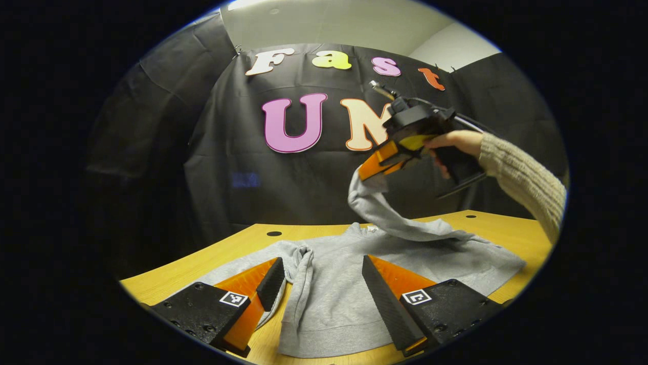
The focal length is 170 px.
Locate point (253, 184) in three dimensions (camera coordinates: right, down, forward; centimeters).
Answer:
(-30.0, 0.9, 65.7)

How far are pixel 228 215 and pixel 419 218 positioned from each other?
873mm

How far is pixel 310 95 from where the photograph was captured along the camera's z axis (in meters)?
0.660

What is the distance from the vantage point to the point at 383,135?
0.654 m

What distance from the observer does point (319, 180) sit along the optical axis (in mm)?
659

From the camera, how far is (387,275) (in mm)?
98

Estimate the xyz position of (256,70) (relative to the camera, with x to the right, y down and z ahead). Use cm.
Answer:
(-38.4, -73.2, 66.7)

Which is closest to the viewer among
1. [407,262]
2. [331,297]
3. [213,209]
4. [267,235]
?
[331,297]

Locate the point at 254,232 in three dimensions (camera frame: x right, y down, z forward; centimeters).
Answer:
(-25.5, 20.5, 53.7)

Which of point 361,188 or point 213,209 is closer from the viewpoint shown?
point 361,188

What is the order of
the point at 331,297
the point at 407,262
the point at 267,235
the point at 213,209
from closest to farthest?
the point at 331,297 < the point at 407,262 < the point at 267,235 < the point at 213,209

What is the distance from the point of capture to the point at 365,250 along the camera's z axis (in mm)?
321

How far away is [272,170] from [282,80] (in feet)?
1.746

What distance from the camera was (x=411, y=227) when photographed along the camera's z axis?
0.873 feet

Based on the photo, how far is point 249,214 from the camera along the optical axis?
25.98 inches

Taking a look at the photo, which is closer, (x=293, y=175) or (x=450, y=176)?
(x=450, y=176)

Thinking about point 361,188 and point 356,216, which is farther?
point 356,216

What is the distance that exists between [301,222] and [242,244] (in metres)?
0.300

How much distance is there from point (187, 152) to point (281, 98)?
55.0 centimetres

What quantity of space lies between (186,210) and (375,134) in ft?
3.150

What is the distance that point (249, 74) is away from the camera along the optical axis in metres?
0.665

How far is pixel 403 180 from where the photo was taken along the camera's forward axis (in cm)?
65.2

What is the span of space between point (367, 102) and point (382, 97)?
9.5 centimetres
